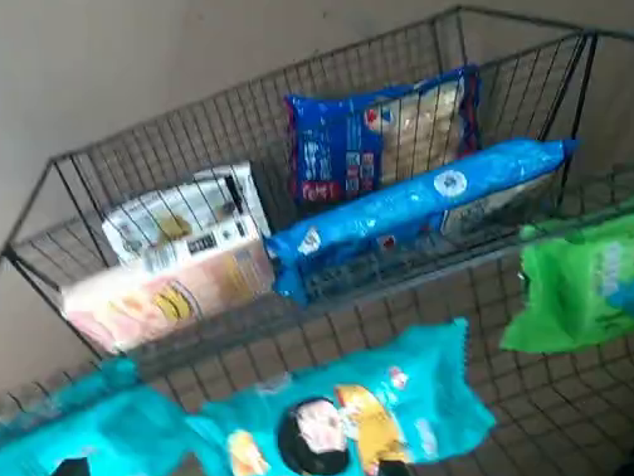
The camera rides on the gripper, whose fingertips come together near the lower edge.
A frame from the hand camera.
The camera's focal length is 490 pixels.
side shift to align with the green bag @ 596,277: right 12.7 cm
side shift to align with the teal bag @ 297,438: right 2.1 cm
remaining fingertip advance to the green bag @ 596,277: 2.4 cm
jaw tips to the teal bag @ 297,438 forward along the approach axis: 3.5 cm
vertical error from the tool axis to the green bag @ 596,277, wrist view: up 5.8 cm
